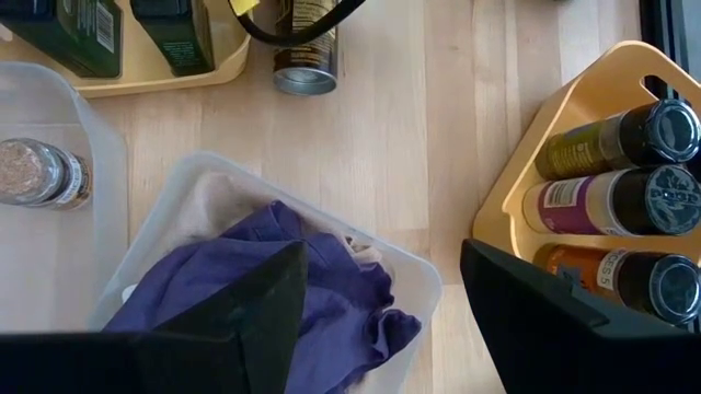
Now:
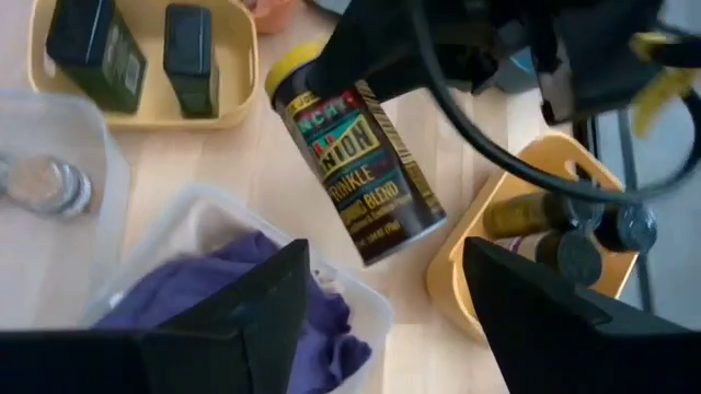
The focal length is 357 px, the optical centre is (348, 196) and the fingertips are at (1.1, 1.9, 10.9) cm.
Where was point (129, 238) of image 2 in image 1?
[135, 220]
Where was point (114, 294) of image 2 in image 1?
[126, 287]
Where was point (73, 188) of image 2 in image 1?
[59, 173]
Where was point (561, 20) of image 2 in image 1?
out of view
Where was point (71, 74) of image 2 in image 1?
[28, 36]
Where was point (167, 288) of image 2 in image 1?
[179, 277]
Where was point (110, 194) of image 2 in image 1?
[100, 175]
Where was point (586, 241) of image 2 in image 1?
[682, 177]
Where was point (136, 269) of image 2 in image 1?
[146, 257]
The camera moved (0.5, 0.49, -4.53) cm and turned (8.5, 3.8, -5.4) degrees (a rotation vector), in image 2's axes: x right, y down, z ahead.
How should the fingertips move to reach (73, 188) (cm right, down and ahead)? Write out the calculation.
Same point in image 1: (59, 173)
Lens distortion: small
Corrected for the turn = (59, 173) rotated by (-8.5, -3.8, 5.4) degrees = (20, 196)
Disparity in x = 20 - 73 = -53 px
Pixels from centre = 20 - 348 = -328 px
Depth = (focal length * move right - pixels from centre * move ahead) / disparity = (357 * 0.5 - (-328) * (-4.53)) / (-53) = (178.5 - 1485.84) / (-53) = -1307.34 / (-53) = 24.7 cm
Right of the camera: about -19.2 cm
Down from the camera: about -0.6 cm
Offset = (right, down, depth) - fingertips = (-19.2, -0.6, 24.7) - (1.1, 1.9, 10.9) = (-20.3, -2.5, 13.8) cm
Would closing now pinch that exact spot? no
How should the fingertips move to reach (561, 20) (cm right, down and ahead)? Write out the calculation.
Same point in image 1: out of view, so can't triangulate
Depth: about 15.0 cm
Right of the camera: about 9.1 cm
Down from the camera: about -7.5 cm
Offset = (right, down, depth) - fingertips = (9.1, -7.5, 15.0) - (1.1, 1.9, 10.9) = (8.0, -9.4, 4.1) cm
Would closing now pinch that exact spot? no
